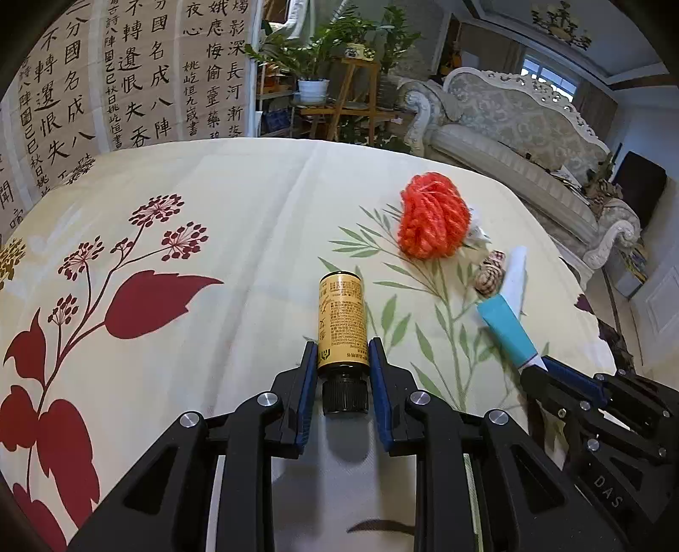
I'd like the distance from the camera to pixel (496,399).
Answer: 12.3 centimeters
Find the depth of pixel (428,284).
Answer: 17.3 centimeters
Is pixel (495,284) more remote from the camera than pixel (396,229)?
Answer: No
